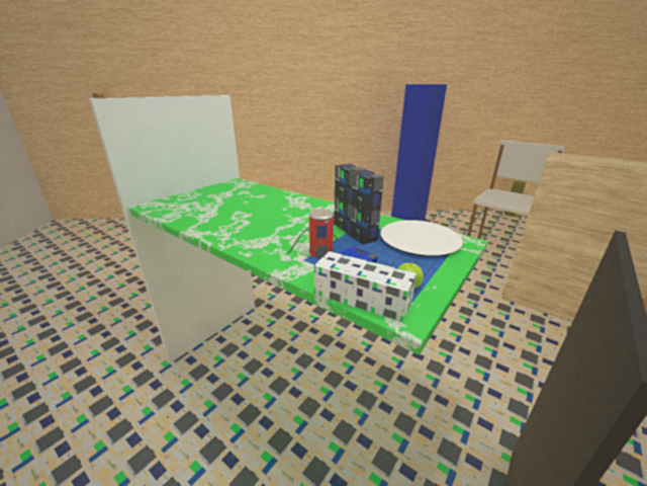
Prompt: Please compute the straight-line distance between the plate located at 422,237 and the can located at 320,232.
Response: 344 mm

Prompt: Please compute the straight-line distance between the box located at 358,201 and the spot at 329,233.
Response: 146 mm

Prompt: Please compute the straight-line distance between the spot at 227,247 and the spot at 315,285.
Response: 345 mm

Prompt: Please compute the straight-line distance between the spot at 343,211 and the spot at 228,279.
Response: 984 mm

